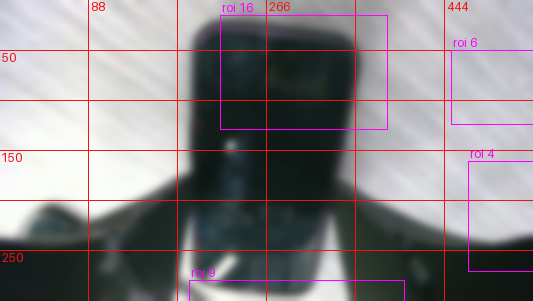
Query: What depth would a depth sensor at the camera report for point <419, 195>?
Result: That's 16.2 centimetres.
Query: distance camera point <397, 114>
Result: About 14.5 centimetres from the camera.
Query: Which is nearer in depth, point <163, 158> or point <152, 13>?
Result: I'd say point <152, 13>.
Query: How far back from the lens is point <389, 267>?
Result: Maybe 7.5 centimetres.
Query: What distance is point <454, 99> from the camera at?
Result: It's 14.1 centimetres away.
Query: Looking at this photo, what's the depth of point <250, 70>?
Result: I'd estimate 12.1 centimetres.
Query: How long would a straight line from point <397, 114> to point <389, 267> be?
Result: That's roughly 9.5 centimetres.
